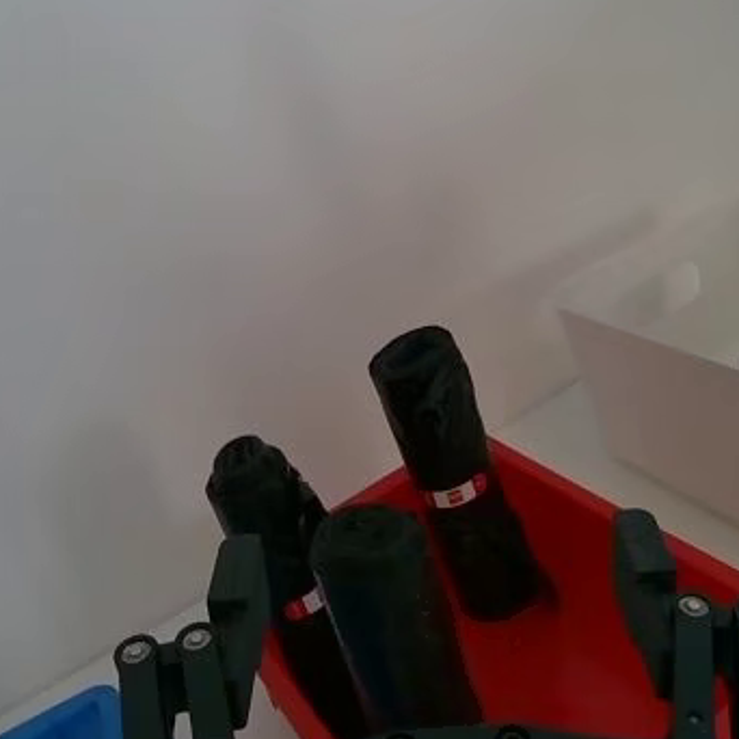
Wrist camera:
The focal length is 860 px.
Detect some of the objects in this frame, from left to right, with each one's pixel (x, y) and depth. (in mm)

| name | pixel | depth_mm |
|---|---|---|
| crumpled black object | [377, 571] | 276 |
| crumpled black object | [422, 379] | 393 |

